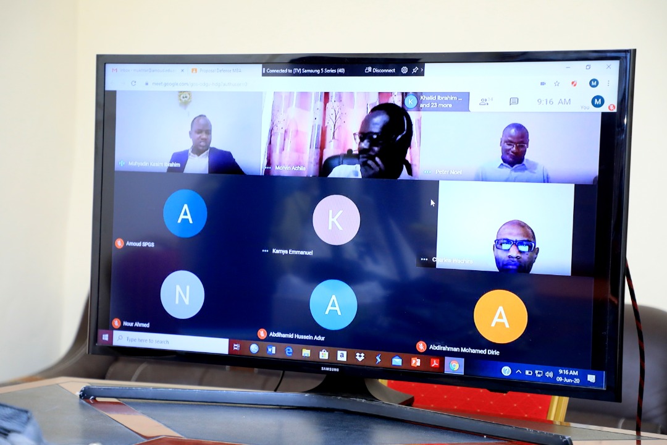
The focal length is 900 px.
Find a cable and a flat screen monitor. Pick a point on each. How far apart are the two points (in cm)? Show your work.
Cable: at (640, 350), depth ≈ 144.8 cm
Flat screen monitor: at (365, 214), depth ≈ 147.9 cm
Difference in the image plane ≈ 49.5 cm
Depth difference = 147.9 - 144.8 = 3.1 cm
Distance = √(difference in the image plane² + depth difference²) = √(49.5² + 3.1²) = 49.6 cm
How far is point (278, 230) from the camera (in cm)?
150.9
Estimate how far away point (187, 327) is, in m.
1.540
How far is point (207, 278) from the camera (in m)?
1.534
